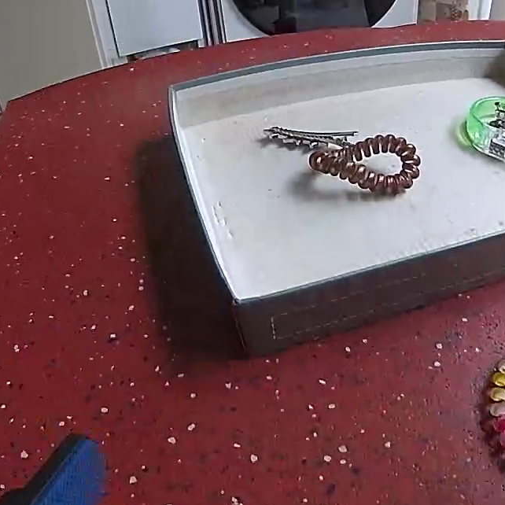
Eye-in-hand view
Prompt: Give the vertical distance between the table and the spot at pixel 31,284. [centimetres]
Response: The spot at pixel 31,284 is 0.0 cm above the table.

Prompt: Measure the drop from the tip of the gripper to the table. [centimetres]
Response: The tool tip's height over the table is 4.9 cm.

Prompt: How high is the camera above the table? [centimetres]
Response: The lens's height over the table is 17.1 cm.

